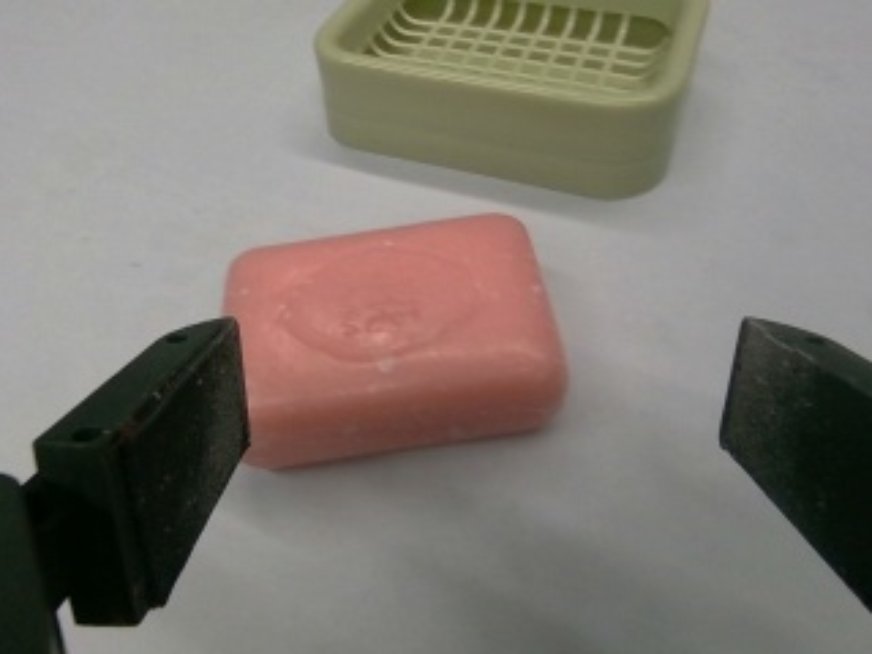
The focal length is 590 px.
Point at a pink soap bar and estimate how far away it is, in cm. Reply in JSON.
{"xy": [396, 333], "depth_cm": 13.0}
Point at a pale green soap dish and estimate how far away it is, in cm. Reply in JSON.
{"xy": [513, 83], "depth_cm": 17.4}
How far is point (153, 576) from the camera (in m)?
0.068
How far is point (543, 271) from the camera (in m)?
0.172
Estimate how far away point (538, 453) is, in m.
0.139
